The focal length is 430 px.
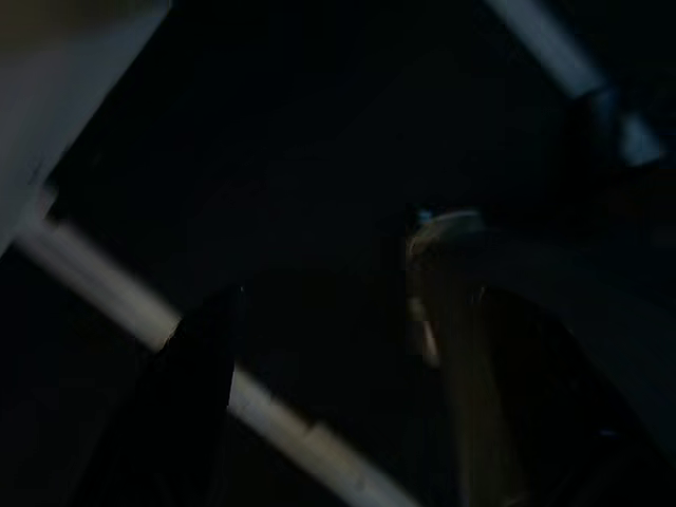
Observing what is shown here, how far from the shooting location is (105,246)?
528 millimetres

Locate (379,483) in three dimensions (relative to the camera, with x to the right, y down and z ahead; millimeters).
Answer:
(58, 331, 623)

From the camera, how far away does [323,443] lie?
606 millimetres

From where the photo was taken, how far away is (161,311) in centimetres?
54.7

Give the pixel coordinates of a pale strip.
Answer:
(160,327)

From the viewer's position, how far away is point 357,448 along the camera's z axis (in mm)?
608

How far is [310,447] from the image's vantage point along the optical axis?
0.61 m

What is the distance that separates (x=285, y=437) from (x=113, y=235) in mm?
352

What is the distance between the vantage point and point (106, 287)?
1.773 ft

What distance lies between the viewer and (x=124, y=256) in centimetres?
53.0

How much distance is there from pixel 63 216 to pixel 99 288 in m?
0.10

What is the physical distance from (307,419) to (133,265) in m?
0.31

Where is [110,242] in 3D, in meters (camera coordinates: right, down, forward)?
(-0.279, -0.014, 0.526)

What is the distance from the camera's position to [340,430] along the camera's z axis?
59.9 cm
